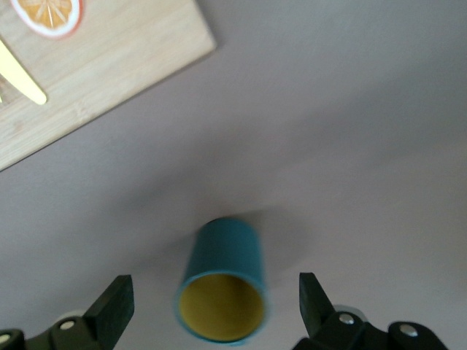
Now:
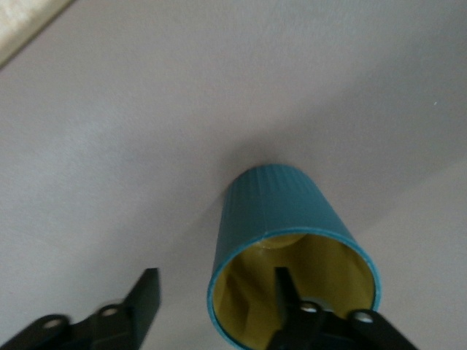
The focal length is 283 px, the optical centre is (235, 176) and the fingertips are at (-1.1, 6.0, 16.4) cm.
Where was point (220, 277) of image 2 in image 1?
[183, 290]
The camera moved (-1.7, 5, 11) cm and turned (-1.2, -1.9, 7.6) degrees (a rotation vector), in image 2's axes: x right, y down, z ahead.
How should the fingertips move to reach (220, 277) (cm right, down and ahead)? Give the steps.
In image 1: (183, 290)
Lens distortion: small
Corrected for the turn = (183, 290) rotated by (1.2, 1.9, -7.6) degrees = (208, 288)
Parallax in x = 208 − 220 = -12 px
Pixels from centre = 208 − 235 = -27 px
Depth = (focal length × move right − pixels from centre × move ahead) / parallax = (283 × (-1.7) − (-27) × 11) / (-12) = (-481.1 − (-297)) / (-12) = -184.1 / (-12) = 15.3 cm
Right of the camera = (x − centre x) × depth / focal length = (220 − 235) × 15.3 / 283 = -0.8 cm
Down from the camera = (y − centre y) × depth / focal length = (277 − 176) × 15.3 / 283 = 5.5 cm
From the fingertips = (right, down, depth) − fingertips = (-0.8, 5.5, 15.3) − (-1.1, 6.0, 16.4) = (0.3, -0.5, -1.1) cm
Is that point where the fingertips would close? yes
